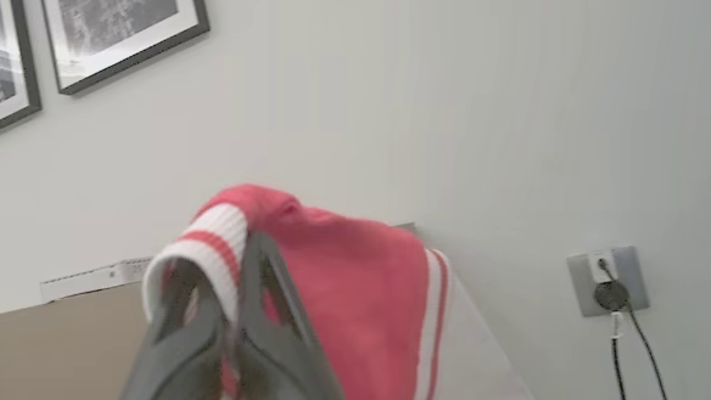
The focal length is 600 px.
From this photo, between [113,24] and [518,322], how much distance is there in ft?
3.16

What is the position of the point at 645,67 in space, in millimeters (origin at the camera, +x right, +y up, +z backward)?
(391, 182, -905)

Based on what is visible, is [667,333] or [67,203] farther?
[67,203]

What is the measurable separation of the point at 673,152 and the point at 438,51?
0.36 metres

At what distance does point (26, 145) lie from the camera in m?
1.34

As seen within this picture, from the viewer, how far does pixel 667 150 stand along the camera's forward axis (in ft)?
2.94

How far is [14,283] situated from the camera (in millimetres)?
1350

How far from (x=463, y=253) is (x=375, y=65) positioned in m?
0.34

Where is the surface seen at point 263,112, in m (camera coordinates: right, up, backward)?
(-0.173, 0.166, -1.109)

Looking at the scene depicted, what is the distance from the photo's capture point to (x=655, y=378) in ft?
2.92

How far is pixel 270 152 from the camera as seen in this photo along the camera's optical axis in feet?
3.62

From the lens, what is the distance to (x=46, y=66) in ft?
4.28

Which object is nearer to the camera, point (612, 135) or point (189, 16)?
point (612, 135)

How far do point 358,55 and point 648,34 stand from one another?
0.42 metres

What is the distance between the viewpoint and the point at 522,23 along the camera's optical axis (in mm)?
958

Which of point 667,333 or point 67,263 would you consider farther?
point 67,263

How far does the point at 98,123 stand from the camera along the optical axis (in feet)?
4.10

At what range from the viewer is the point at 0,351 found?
1031 millimetres

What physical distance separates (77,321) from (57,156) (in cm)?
51.0

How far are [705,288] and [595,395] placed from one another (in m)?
0.20

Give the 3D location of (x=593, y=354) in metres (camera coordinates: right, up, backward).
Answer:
(0.331, -0.220, -0.919)
